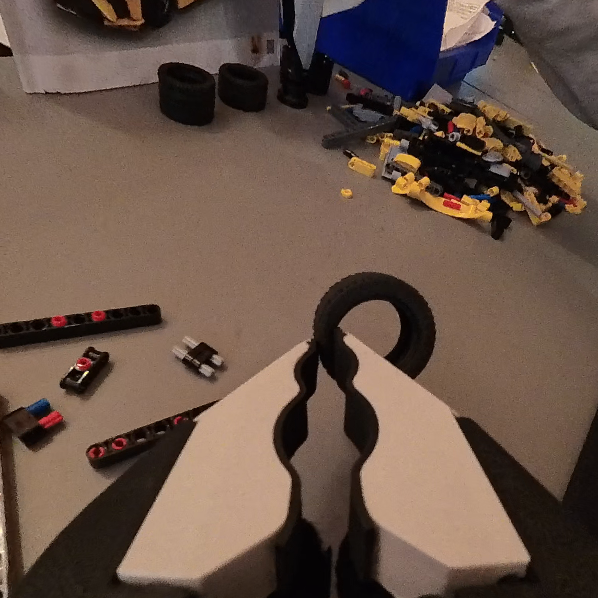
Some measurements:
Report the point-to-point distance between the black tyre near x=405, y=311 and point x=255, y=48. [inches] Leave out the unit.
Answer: 17.2
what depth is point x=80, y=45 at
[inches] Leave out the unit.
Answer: 14.3
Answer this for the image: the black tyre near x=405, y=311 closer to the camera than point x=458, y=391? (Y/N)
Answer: Y
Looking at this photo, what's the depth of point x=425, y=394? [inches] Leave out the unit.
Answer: 3.9
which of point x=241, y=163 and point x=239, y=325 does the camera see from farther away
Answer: point x=241, y=163
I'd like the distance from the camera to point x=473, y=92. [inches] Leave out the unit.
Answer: 25.3
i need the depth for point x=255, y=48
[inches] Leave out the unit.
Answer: 19.5
